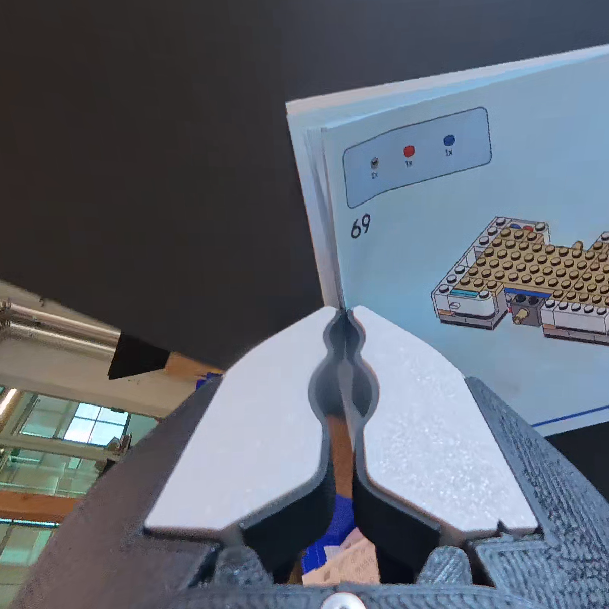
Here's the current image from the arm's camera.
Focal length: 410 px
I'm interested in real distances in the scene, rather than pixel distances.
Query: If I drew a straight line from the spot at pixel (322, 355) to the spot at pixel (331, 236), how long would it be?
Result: 0.051 m
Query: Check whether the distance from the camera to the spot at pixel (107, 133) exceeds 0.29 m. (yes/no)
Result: No
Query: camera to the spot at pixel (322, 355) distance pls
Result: 0.102 m
